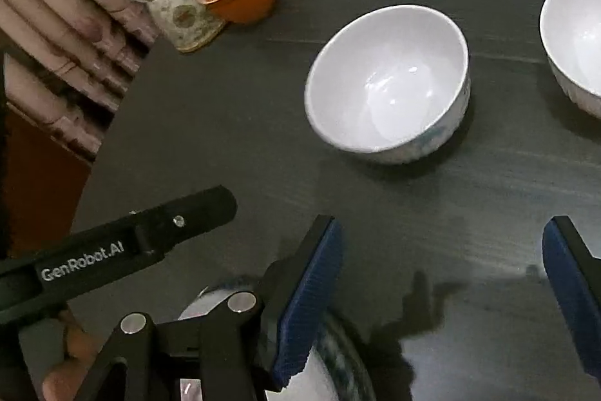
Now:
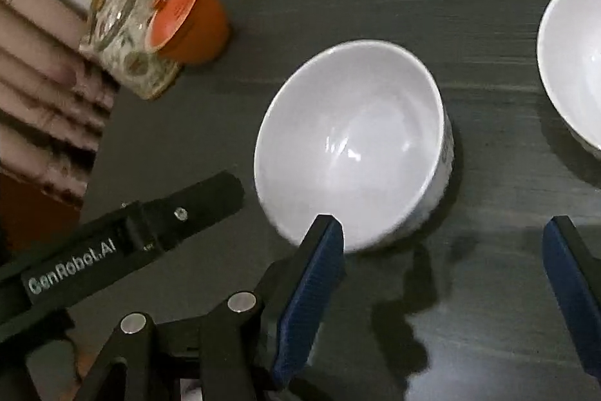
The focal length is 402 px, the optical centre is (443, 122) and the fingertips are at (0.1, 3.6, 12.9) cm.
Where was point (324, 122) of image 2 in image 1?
[366, 69]
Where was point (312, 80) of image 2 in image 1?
[361, 33]
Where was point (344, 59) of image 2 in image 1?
[390, 18]
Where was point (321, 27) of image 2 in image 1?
[363, 2]
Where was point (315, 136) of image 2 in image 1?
[357, 79]
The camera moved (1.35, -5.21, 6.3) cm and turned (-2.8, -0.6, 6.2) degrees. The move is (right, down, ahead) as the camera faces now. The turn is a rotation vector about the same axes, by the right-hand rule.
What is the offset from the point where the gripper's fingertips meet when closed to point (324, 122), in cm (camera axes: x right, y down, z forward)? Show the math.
Same point in image 1: (366, 69)
Lens distortion: small
With the camera's turn undone = (366, 69) rotated by (2.8, 0.6, -6.2) degrees = (363, 58)
Shift in y = 58 − 122 = -64 px
Pixels from centre = 58 − 122 = -64 px
Depth = (focal length × move down − pixels from centre × move ahead) ÷ shift = (402 × (-5.21) − (-64) × 6.3) ÷ (-64) = (-2094.42 − (-403.2)) ÷ (-64) = -1691.22 ÷ (-64) = 26.4 cm
Right of the camera ≈ -8.0 cm
Down from the camera ≈ 0.0 cm
From the fingertips = (right, down, depth) − fingertips = (-8.0, 0.0, 26.4) − (0.1, 3.6, 12.9) = (-8.1, -3.6, 13.5) cm
Would the fingertips close on that exact spot? no
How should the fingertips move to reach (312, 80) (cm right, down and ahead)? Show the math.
Same point in image 1: (361, 33)
Lens distortion: small
With the camera's turn undone = (361, 33) rotated by (2.8, 0.6, -6.2) degrees = (354, 22)
Shift in y = 22 − 80 = -58 px
Pixels from centre = 22 − 122 = -100 px
Depth = (focal length × move down − pixels from centre × move ahead) ÷ shift = (402 × (-5.21) − (-100) × 6.3) ÷ (-58) = (-2094.42 − (-630)) ÷ (-58) = -1464.42 ÷ (-58) = 25.2 cm
Right of the camera ≈ -8.6 cm
Down from the camera ≈ -2.7 cm
From the fingertips = (right, down, depth) − fingertips = (-8.6, -2.7, 25.2) − (0.1, 3.6, 12.9) = (-8.7, -6.3, 12.3) cm
Would the fingertips close on that exact spot? no
